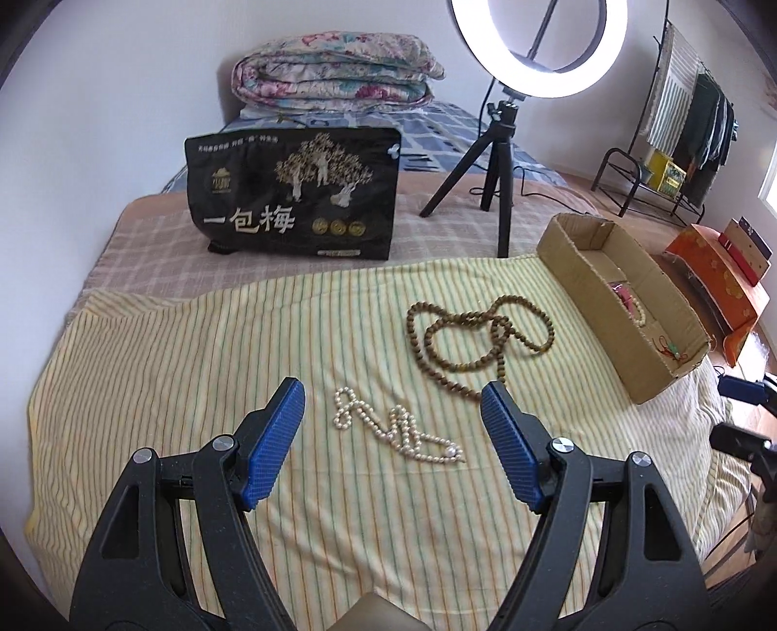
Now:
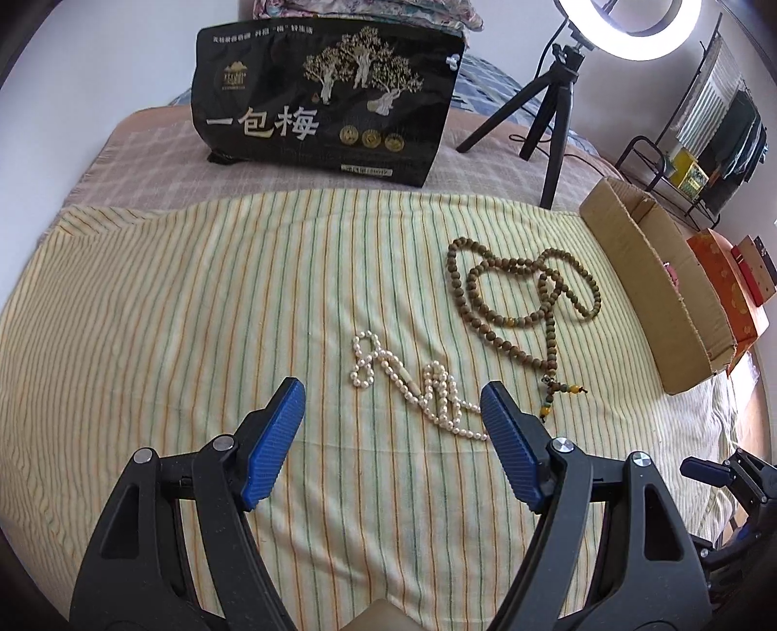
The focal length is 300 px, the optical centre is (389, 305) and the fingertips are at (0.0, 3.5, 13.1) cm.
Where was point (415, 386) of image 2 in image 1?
[383, 425]
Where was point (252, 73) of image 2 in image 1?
[235, 178]
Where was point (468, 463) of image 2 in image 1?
[430, 481]
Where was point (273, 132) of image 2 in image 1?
[259, 228]
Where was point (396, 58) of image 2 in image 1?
[347, 156]
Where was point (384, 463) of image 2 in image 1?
[363, 482]
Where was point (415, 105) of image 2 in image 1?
[369, 194]
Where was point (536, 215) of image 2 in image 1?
[491, 266]
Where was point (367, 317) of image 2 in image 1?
[344, 376]
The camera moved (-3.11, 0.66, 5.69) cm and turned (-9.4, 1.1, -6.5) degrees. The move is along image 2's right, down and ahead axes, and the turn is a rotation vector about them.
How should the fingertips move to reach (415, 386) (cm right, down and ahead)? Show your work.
Match in image 1: (383, 425)
Lens distortion: small
Without the rotation = (383, 425) rotated by (9.4, -1.1, 6.5) degrees = (367, 369)
Shift in x = 367 − 415 = -48 px
Pixels from centre = 367 − 389 = -22 px
Depth = (focal length × move right − pixels from centre × move ahead) / shift = (300 × (-3.11) − (-22) × 5.69) / (-48) = (-933 − (-125.18)) / (-48) = -807.82 / (-48) = 16.8 cm
Right of the camera ≈ 1.5 cm
Down from the camera ≈ 4.7 cm
Offset = (right, down, depth) − fingertips = (1.5, 4.7, 16.8) − (0.0, 3.5, 13.1) = (1.5, 1.2, 3.7) cm
Between the fingers? no
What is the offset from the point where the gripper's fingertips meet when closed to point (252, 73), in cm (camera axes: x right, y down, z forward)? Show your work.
Match in image 1: (235, 178)
Lens distortion: too large to triangulate
Estimated depth ≈ 17.7 cm
Right of the camera ≈ -11.7 cm
Down from the camera ≈ -19.8 cm
Offset = (right, down, depth) − fingertips = (-11.7, -19.8, 17.7) − (0.0, 3.5, 13.1) = (-11.7, -23.3, 4.6) cm
Between the fingers? no
